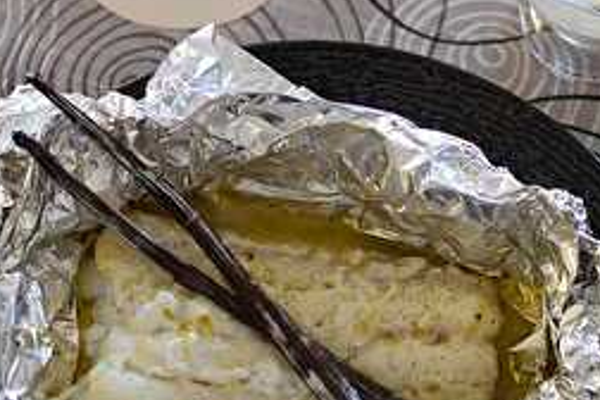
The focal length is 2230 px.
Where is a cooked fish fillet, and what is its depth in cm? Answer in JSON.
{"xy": [244, 375], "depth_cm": 63.5}
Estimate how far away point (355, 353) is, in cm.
64.4
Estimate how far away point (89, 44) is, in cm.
70.5
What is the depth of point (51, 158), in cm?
63.1
